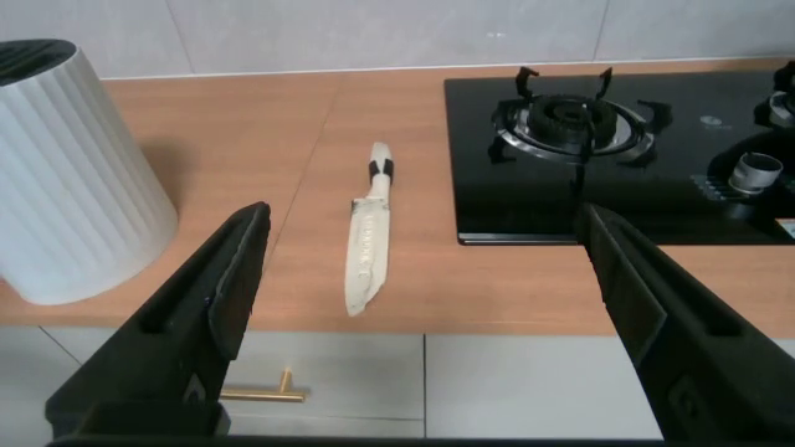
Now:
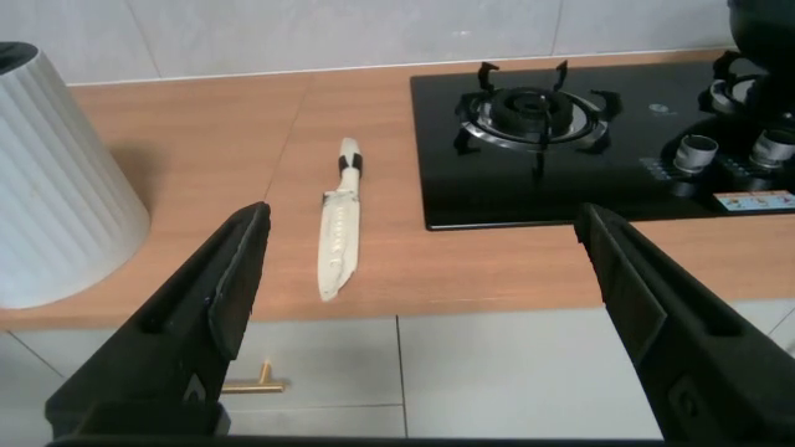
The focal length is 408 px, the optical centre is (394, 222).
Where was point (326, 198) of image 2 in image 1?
[355, 204]
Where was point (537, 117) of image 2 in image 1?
[578, 127]
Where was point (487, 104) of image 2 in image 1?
[524, 112]
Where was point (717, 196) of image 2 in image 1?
[780, 222]
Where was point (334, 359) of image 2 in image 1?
[357, 371]
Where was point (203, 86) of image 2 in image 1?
[235, 83]
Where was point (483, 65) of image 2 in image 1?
[522, 69]
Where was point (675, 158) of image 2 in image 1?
[730, 177]
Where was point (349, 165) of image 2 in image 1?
[380, 171]
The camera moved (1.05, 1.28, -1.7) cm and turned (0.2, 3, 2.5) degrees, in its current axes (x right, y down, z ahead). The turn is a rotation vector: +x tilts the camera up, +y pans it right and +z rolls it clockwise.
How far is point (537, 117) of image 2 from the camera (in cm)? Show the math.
In image 1: (578, 127)
Lens distortion: small
Corrected for the turn = (578, 127) rotated by (-0.2, -3, -2.5) degrees = (549, 123)
Shift in x = 549 − 537 = 12 px
Pixels from centre = 549 − 394 = 155 px
Depth = (focal length × move right − pixels from centre × move ahead) / shift = (408 × 1.05 − 155 × (-1.7)) / 12 = (428.4 − (-263.5)) / 12 = 691.9 / 12 = 57.7 cm
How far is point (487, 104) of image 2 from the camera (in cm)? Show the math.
In image 1: (524, 112)
Lens distortion: small
Corrected for the turn = (524, 112) rotated by (-0.2, -3, -2.5) degrees = (496, 110)
Shift in x = 496 − 487 = 9 px, too small to triangulate
Depth ≈ 63.9 cm
